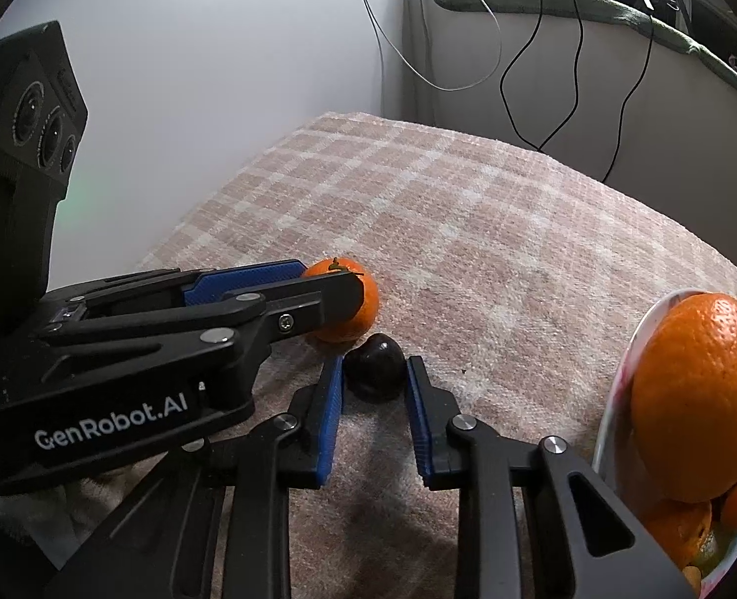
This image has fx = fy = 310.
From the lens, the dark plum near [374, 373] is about 113 millimeters away.
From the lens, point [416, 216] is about 180 millimeters away.
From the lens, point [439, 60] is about 396 millimeters away.
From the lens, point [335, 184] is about 208 millimeters away.
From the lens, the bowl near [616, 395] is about 73 millimeters away.
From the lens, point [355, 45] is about 307 millimeters away.
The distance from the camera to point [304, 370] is 132 millimeters.
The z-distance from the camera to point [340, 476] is 102 millimeters.
